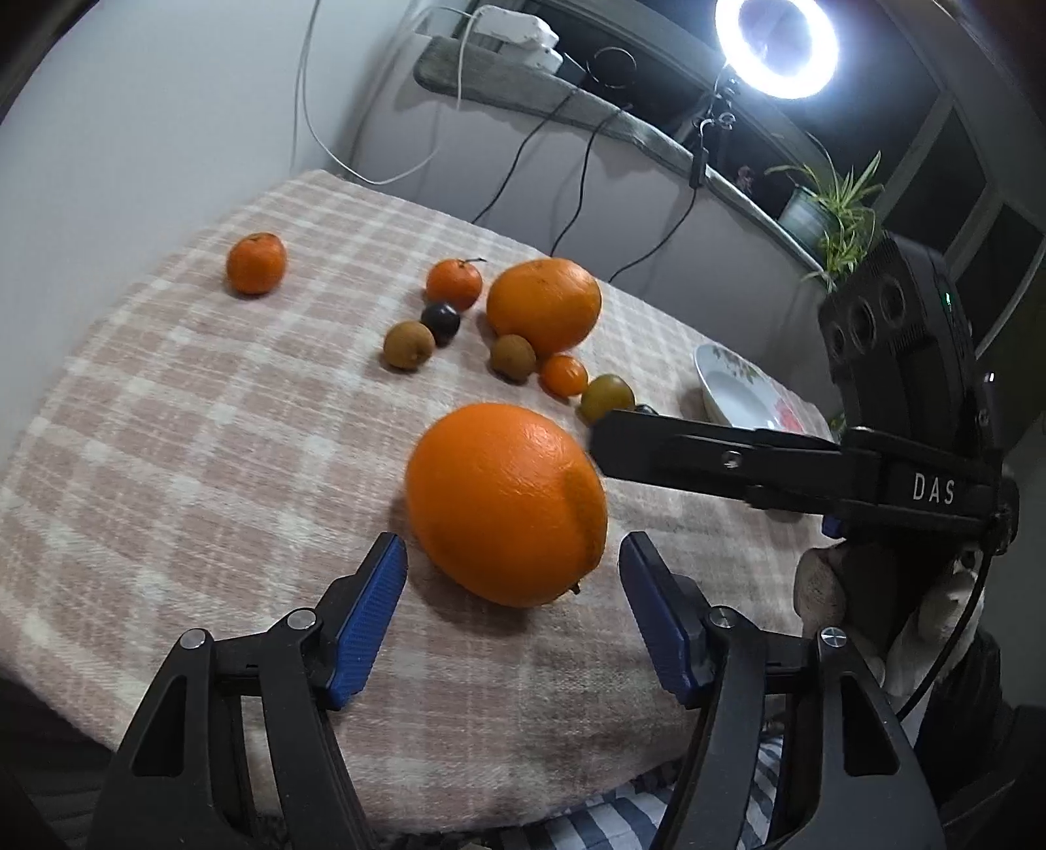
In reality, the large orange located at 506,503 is 6cm wide.
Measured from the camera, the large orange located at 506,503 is 11cm away.
